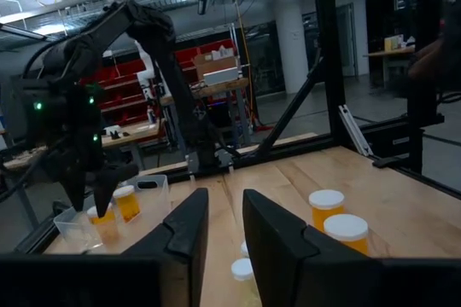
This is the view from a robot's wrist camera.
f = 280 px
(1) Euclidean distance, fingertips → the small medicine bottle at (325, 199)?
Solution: 30.9 centimeters
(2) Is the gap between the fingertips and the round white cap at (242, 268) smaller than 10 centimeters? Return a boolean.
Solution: false
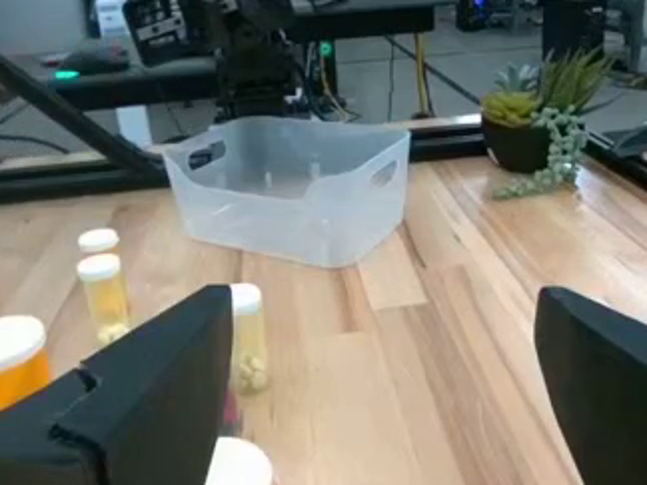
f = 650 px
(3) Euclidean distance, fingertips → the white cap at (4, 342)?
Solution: 30.2 centimeters
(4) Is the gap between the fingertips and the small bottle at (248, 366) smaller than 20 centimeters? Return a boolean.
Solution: false
